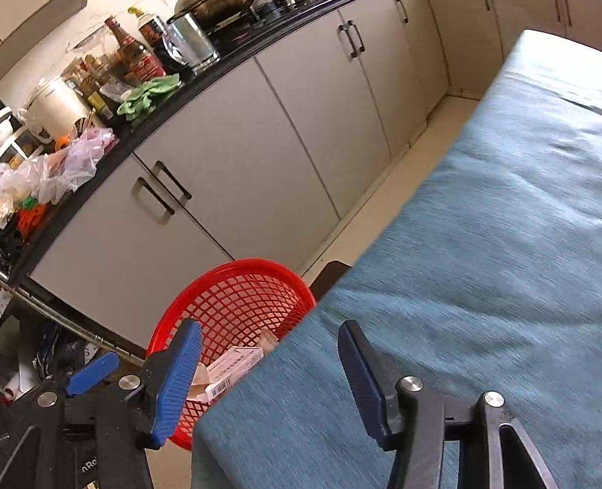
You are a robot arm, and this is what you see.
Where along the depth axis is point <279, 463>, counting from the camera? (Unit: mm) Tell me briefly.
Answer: It's about 122 mm away.
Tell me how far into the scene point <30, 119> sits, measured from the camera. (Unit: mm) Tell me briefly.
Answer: Maybe 574 mm.
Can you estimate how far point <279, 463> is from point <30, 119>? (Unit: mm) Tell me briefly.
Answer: About 1082 mm apart.
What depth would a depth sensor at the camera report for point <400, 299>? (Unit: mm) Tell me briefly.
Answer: I'd estimate 154 mm.
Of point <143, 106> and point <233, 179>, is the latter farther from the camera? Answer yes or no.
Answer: yes
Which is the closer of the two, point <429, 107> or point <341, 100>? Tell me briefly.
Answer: Looks like point <341, 100>.
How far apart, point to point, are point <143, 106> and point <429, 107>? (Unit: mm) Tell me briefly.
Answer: Around 1308 mm.
